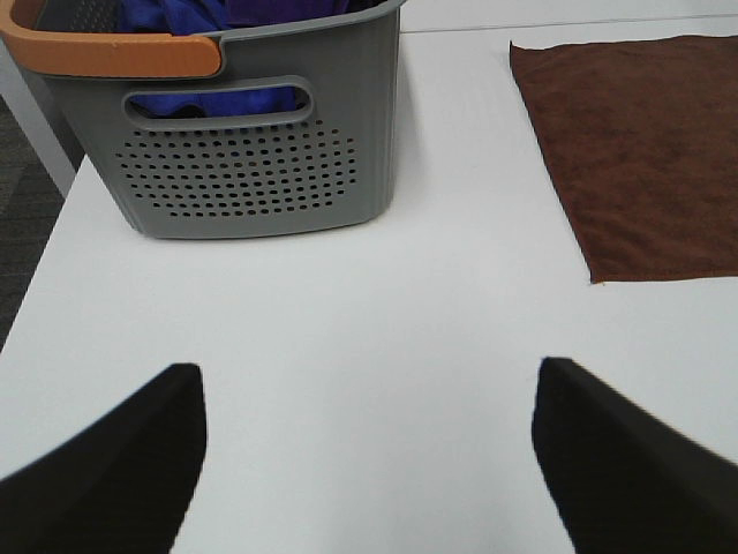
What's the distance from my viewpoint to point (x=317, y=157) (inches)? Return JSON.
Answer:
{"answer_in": 16}
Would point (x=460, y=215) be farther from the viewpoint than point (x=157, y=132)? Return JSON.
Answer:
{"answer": true}
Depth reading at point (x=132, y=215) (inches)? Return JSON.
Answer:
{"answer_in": 18}
